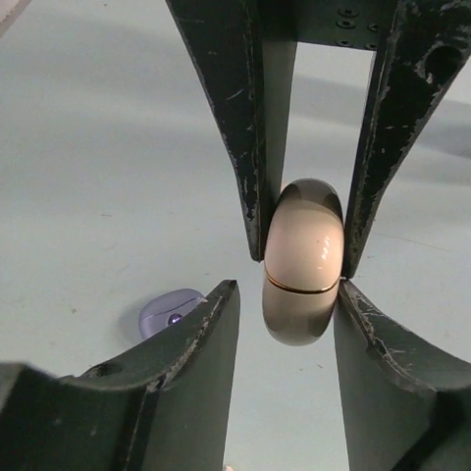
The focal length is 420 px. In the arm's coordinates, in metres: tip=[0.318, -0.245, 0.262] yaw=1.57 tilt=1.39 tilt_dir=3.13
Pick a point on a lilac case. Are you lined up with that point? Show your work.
Lilac case: at (166, 309)
Where the gripper would land if lowered vertically: (269, 400)
Gap right in the image ≈ -0.094 m
Gap up in the image ≈ 0.072 m
Image right, in the arm's axes = (cos(yaw), sin(yaw)) = (cos(1.57), sin(1.57)) = (0.001, 1.000)
Image up, in the arm's axes = (-sin(yaw), cos(yaw)) = (-1.000, 0.001)
Move = gap right × image right + gap up × image up = -0.094 × (0.001, 1.000) + 0.072 × (-1.000, 0.001) = (-0.072, -0.094) m
New position = tip + move = (0.318, -0.245) + (-0.072, -0.094) = (0.246, -0.339) m
Length of the move = √((-0.072)² + (-0.094)²) = 0.118 m
Lined up (within 0.02 m)? 0.118 ≥ 0.02, so no
